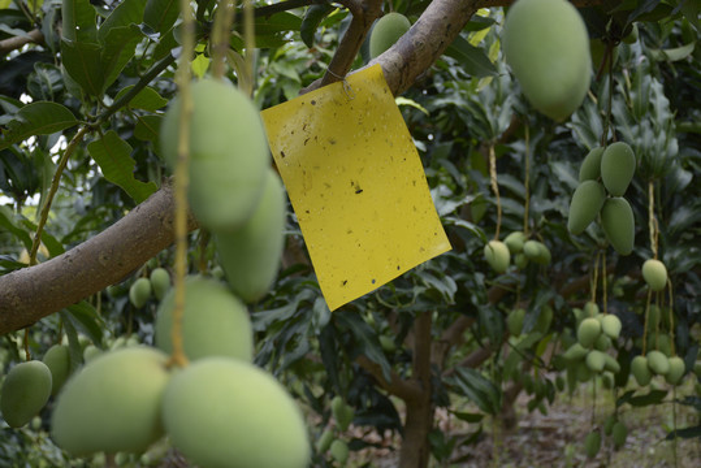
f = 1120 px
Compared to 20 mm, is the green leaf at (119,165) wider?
Yes
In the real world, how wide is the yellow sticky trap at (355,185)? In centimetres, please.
About 14.4 cm, judging by the image.
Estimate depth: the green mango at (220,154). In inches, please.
Around 32.8 in.
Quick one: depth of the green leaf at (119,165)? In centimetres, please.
144.5 cm.
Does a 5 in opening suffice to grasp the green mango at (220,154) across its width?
Yes
